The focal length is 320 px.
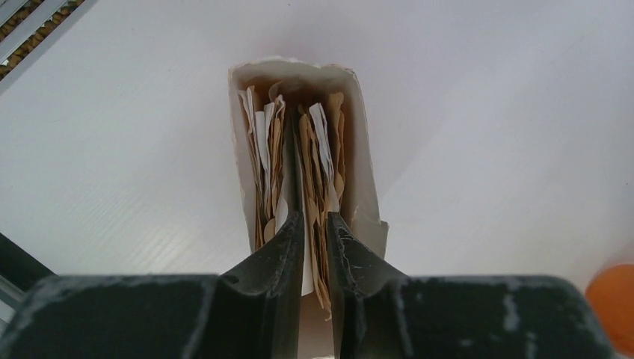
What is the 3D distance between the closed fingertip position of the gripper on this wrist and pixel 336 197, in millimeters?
16

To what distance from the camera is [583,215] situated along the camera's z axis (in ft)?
1.038

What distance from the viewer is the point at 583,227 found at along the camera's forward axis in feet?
1.042

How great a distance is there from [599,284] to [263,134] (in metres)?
0.372

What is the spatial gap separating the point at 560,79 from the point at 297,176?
0.293 metres

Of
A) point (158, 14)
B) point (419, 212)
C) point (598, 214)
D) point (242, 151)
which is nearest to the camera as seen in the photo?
point (242, 151)

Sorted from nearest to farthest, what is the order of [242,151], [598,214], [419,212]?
[242,151], [419,212], [598,214]

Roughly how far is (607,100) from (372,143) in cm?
24.0

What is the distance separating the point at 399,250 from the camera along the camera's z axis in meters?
0.291

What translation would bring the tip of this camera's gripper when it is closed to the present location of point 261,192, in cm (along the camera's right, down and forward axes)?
(-2.6, -1.2, 0.4)

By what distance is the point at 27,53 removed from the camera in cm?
25.1

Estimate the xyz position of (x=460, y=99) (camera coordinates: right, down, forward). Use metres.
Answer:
(0.128, -0.073, 0.287)

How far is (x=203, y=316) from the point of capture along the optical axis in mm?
33

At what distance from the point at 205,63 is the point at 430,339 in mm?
268

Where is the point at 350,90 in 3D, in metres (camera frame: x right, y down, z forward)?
(0.014, -0.041, 0.144)

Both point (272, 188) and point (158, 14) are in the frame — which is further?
point (158, 14)

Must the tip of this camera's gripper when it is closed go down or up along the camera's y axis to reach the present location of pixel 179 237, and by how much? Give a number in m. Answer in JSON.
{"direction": "down", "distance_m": 0.029}

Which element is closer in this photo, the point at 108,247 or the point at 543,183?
the point at 108,247

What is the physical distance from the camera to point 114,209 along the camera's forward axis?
0.253m

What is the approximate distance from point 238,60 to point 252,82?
0.422 ft

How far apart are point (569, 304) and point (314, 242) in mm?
130

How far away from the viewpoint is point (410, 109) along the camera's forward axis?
281mm

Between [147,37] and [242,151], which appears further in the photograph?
[147,37]

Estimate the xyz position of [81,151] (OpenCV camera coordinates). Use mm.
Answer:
(-183, -23, 246)

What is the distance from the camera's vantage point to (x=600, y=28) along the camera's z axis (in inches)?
11.88

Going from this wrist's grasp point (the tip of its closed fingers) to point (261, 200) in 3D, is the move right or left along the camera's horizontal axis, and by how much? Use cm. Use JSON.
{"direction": "left", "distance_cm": 2.6}

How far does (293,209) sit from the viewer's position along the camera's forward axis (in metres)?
0.160
